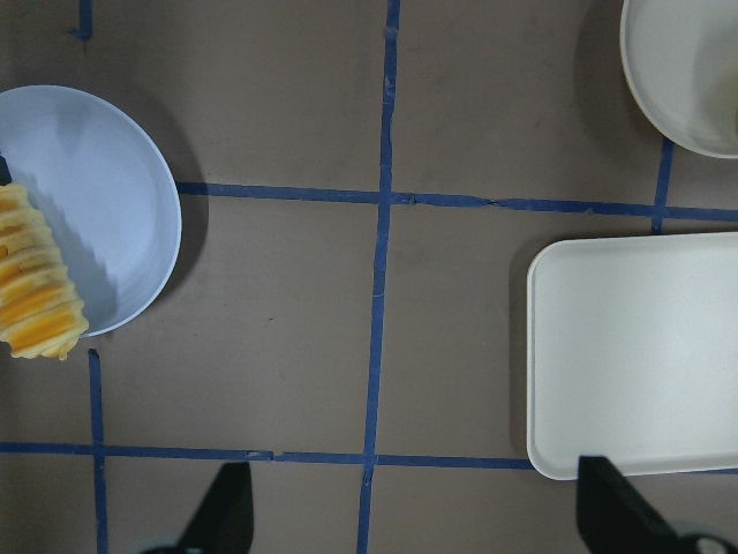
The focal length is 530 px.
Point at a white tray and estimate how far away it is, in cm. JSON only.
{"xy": [634, 316], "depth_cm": 47.7}
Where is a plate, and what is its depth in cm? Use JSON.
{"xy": [93, 172], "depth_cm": 44.0}
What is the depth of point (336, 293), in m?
0.467
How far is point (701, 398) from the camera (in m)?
0.493
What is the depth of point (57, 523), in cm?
49.6
